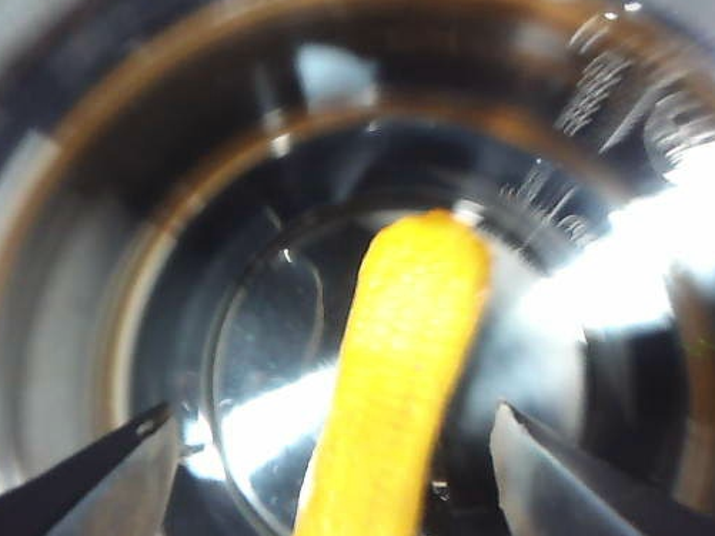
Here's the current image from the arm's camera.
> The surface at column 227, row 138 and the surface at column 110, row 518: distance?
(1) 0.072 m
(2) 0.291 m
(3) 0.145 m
3
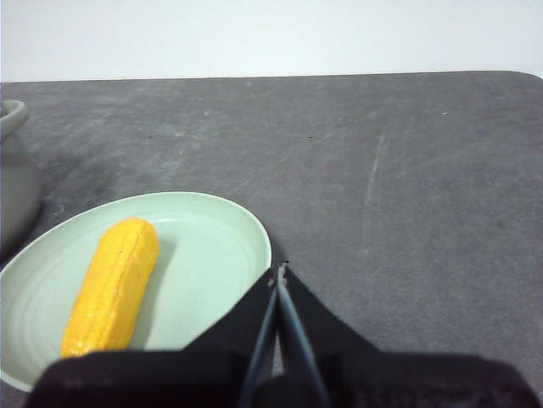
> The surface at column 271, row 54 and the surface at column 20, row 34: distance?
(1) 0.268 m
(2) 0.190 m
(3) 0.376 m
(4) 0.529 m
4
